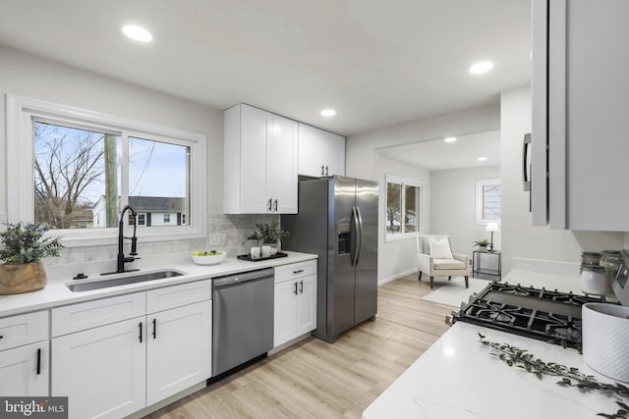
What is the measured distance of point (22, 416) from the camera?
5.05 ft

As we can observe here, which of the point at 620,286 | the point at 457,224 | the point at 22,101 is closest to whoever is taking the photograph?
the point at 620,286

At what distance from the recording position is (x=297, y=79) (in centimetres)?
247

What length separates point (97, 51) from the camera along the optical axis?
6.57ft

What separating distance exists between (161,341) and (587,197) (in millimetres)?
2351

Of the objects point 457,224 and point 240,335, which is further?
point 457,224

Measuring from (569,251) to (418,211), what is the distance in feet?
15.5

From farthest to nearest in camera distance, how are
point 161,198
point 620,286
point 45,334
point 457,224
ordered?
1. point 457,224
2. point 161,198
3. point 45,334
4. point 620,286

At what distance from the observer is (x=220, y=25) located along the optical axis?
175 cm

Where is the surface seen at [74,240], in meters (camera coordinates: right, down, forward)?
(-1.80, 0.24, 2.21)

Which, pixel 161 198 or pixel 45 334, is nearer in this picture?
pixel 45 334

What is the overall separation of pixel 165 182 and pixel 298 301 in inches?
69.8

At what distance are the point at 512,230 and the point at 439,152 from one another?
3038mm

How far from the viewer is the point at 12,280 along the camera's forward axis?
5.60 feet

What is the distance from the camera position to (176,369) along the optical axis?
2.11 meters

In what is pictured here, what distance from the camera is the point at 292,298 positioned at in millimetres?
2969

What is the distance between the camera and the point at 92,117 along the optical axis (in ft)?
7.53

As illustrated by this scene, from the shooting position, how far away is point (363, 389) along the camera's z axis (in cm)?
230

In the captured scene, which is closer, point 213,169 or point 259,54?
point 259,54

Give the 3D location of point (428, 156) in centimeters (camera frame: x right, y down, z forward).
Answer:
(220, -103, 572)

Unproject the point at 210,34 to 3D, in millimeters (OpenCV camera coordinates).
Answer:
(-647, -1092, 1840)

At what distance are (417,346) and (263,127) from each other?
110 inches

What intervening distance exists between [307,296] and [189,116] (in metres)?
2.19
